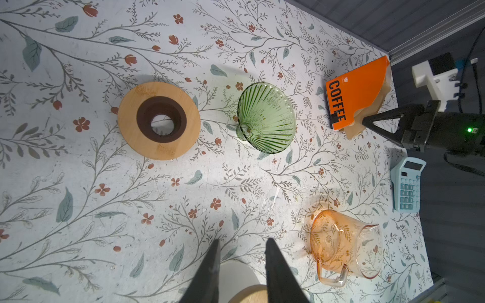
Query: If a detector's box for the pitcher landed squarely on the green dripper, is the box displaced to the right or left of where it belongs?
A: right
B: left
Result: B
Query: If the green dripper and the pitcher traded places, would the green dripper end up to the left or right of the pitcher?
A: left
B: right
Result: B
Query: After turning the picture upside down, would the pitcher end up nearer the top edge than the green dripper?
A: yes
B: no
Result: A
